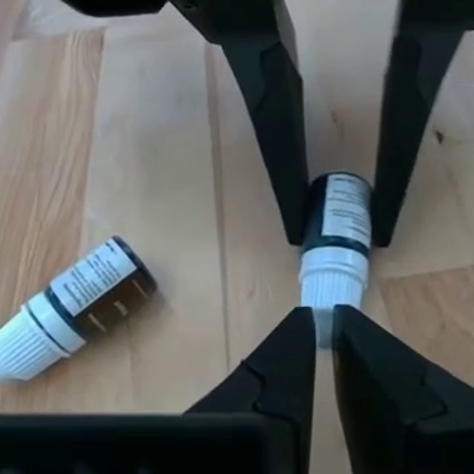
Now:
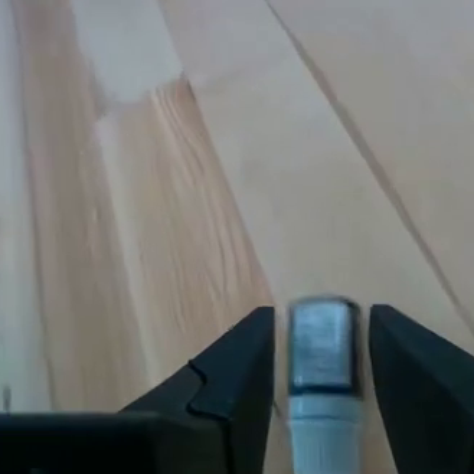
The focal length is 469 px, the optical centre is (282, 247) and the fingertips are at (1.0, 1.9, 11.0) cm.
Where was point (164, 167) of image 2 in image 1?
[48, 98]
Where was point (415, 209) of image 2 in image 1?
[230, 194]
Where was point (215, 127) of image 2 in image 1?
[105, 80]
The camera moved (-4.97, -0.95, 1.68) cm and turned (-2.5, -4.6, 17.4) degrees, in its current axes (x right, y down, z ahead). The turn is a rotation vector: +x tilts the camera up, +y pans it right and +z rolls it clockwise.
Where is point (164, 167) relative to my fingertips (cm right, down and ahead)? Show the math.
Same point in image 1: (48, 98)
Lens distortion: small
Corrected for the turn = (48, 98) rotated by (2.5, 4.6, -17.4) degrees = (55, 151)
Parallax in x = 55 - 164 = -109 px
Pixels from centre = 55 - 282 = -227 px
Depth = (focal length * move right - pixels from centre * move ahead) / parallax = (469 * (-4.97) - (-227) * 1.68) / (-109) = (-2330.93 - (-381.36)) / (-109) = -1949.57 / (-109) = 17.9 cm
Right of the camera = (x - centre x) * depth / focal length = (164 - 282) * 17.9 / 469 = -4.5 cm
Down from the camera = (y - centre y) * depth / focal length = (167 - 247) * 17.9 / 469 = -3.1 cm
Offset = (right, down, depth) - fingertips = (-4.5, -3.1, 17.9) - (1.0, 1.9, 11.0) = (-5.5, -5.0, 6.9) cm
Between the fingers? no
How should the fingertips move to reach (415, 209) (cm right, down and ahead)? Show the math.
Same point in image 1: (230, 194)
Lens distortion: small
Corrected for the turn = (230, 194) rotated by (2.5, 4.6, -17.4) degrees = (251, 186)
Parallax in x = 251 - 415 = -164 px
Pixels from centre = 251 - 282 = -31 px
Depth = (focal length * move right - pixels from centre * move ahead) / parallax = (469 * (-4.97) - (-31) * 1.68) / (-164) = (-2330.93 - (-52.08)) / (-164) = -2278.85 / (-164) = 13.9 cm
Right of the camera = (x - centre x) * depth / focal length = (415 - 282) * 13.9 / 469 = 3.9 cm
Down from the camera = (y - centre y) * depth / focal length = (209 - 247) * 13.9 / 469 = -1.1 cm
Offset = (right, down, depth) - fingertips = (3.9, -1.1, 13.9) - (1.0, 1.9, 11.0) = (2.9, -3.0, 2.9) cm
Between the fingers? no
